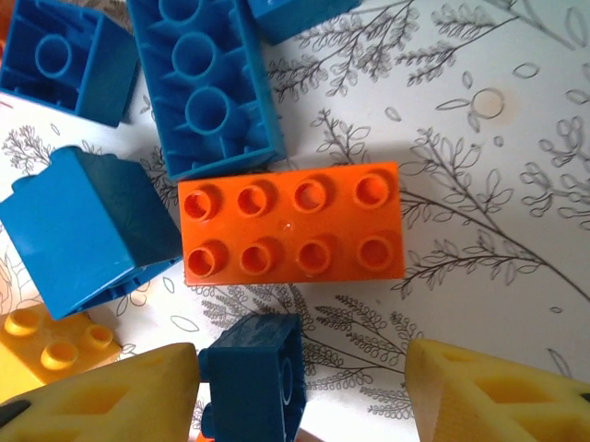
For the small blue brick near column 251, row 373, what's the left/right correction for the gripper (millimeters)?
=> Left 13 mm.
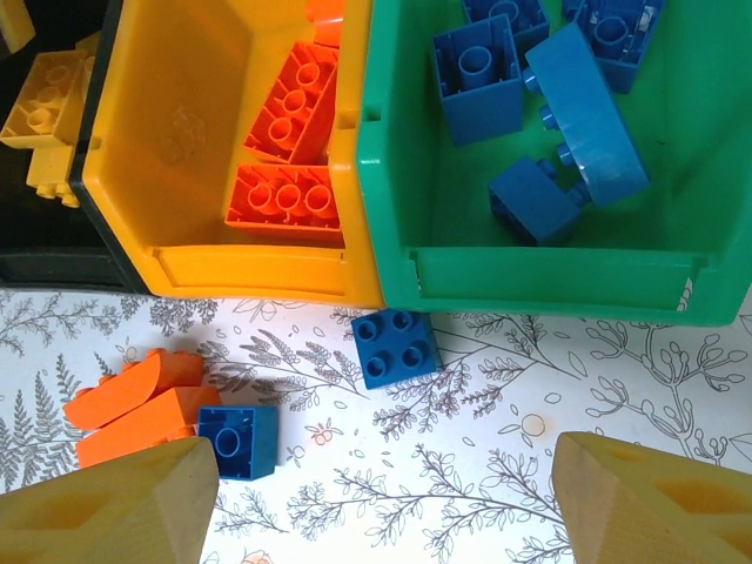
For the single blue brick near column 396, row 347, what's the left/right correction for the gripper (millimeters)?
=> Right 7 mm.
